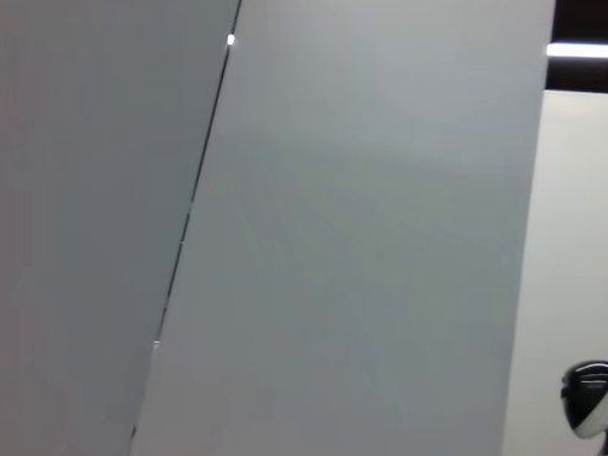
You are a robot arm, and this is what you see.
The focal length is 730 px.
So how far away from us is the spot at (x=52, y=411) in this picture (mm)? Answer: Roughly 666 millimeters
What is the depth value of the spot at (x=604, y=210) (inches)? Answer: Roughly 102.1 inches
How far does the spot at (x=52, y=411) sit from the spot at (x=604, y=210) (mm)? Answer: Roughly 2323 millimeters
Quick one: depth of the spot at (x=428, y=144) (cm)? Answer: Roughly 88.5 centimeters
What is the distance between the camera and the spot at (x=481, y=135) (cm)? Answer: Roughly 87.9 centimeters
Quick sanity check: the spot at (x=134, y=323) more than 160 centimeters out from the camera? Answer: No
